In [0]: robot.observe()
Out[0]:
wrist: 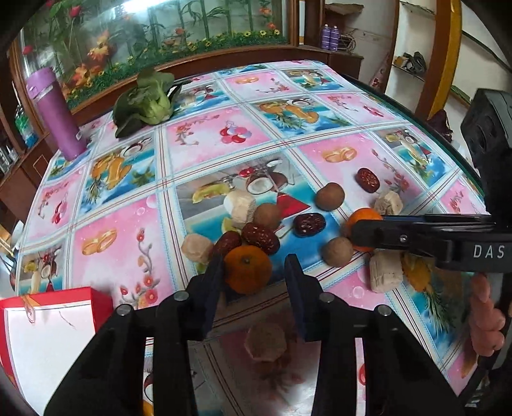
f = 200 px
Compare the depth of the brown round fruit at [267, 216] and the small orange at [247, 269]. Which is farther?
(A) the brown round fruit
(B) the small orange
(A) the brown round fruit
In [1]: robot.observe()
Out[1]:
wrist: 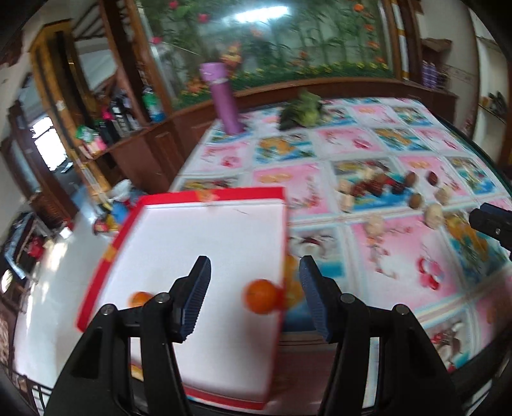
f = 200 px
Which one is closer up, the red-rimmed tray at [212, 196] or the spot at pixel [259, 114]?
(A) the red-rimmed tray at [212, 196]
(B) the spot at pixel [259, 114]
(A) the red-rimmed tray at [212, 196]
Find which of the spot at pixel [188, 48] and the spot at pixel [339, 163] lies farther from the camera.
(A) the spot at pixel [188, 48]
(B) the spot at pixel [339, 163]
(A) the spot at pixel [188, 48]
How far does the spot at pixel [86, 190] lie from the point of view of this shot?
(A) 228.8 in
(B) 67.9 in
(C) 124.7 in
(B) 67.9 in
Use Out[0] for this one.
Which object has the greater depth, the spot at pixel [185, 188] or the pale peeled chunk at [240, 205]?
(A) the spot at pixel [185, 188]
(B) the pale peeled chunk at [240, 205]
(A) the spot at pixel [185, 188]
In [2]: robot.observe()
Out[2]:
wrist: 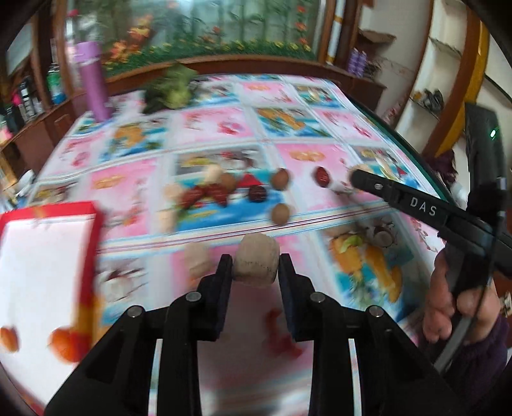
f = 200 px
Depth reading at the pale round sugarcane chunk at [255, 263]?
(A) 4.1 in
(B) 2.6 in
(A) 4.1 in
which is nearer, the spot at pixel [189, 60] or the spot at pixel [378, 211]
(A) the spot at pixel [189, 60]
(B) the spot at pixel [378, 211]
(B) the spot at pixel [378, 211]
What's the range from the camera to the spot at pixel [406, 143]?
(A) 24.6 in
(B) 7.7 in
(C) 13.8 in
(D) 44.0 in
(C) 13.8 in
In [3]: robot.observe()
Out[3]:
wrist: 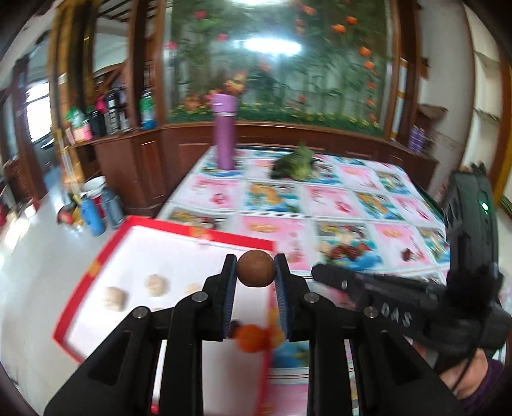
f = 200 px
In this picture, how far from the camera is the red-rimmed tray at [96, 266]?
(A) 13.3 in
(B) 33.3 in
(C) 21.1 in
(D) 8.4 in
(D) 8.4 in
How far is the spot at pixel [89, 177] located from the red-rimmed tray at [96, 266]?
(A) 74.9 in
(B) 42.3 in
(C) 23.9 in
(A) 74.9 in
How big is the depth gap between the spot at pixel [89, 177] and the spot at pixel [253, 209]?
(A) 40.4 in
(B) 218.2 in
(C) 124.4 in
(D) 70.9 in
(A) 40.4 in
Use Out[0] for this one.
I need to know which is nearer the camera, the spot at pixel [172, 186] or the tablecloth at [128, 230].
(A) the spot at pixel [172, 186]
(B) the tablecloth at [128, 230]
(B) the tablecloth at [128, 230]
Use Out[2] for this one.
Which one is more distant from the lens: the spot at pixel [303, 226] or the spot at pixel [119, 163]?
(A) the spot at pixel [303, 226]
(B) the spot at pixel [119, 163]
(B) the spot at pixel [119, 163]
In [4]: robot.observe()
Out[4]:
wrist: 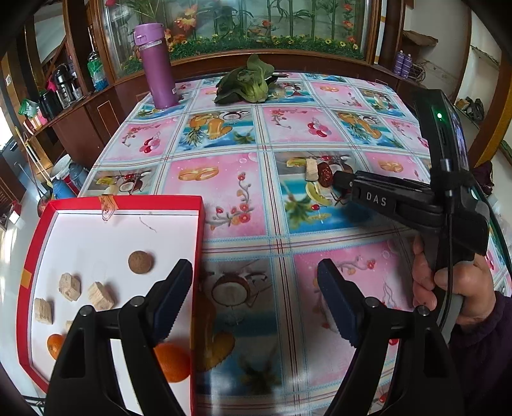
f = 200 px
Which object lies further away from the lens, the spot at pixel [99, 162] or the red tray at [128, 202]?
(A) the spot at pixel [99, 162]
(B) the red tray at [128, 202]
(A) the spot at pixel [99, 162]
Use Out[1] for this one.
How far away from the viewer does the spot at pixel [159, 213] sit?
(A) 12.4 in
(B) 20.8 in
(A) 12.4 in
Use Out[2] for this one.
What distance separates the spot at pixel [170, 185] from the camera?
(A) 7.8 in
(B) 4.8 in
(A) 7.8 in
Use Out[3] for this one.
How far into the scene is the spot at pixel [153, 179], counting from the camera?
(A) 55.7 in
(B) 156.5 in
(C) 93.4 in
(A) 55.7 in
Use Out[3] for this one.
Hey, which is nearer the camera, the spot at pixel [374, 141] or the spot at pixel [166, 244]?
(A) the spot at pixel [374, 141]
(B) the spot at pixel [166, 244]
(B) the spot at pixel [166, 244]
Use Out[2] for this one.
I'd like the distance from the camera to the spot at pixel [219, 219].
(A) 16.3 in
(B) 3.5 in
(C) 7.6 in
(C) 7.6 in
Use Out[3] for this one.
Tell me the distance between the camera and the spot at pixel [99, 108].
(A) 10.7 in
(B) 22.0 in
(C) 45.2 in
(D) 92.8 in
(C) 45.2 in
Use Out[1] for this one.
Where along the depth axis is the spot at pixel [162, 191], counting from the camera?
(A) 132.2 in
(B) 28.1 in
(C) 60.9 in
(C) 60.9 in
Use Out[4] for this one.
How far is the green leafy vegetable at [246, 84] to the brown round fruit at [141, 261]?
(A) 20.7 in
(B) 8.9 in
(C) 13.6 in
(C) 13.6 in
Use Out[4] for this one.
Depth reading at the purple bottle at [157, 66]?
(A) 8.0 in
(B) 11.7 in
(B) 11.7 in
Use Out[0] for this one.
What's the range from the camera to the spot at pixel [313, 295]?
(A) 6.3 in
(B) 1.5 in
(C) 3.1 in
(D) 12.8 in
(C) 3.1 in
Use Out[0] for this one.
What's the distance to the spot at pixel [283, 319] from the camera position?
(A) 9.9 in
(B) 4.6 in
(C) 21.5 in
(B) 4.6 in
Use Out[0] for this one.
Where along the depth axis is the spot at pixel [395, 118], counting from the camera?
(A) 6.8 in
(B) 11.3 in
(B) 11.3 in
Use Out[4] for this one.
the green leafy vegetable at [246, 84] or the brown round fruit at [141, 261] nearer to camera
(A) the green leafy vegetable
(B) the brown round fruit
(B) the brown round fruit
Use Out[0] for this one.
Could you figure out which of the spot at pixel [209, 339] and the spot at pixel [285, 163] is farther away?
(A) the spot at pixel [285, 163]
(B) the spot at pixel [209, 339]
(A) the spot at pixel [285, 163]
